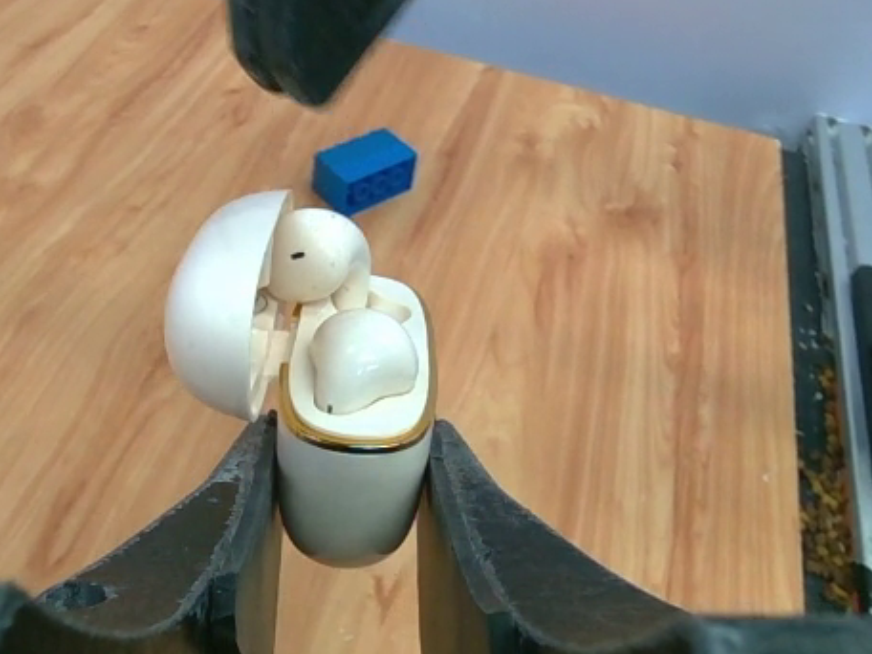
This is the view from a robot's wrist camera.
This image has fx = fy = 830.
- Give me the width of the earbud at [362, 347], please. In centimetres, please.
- Approximately 1.5 centimetres.
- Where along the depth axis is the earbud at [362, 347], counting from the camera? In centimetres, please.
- Approximately 11.2 centimetres.
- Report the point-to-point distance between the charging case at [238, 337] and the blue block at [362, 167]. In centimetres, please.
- Approximately 48.0 centimetres.
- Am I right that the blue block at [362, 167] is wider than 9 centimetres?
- No.
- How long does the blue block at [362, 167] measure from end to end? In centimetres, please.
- Approximately 7.4 centimetres.
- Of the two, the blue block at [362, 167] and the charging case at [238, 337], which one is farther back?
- The blue block.
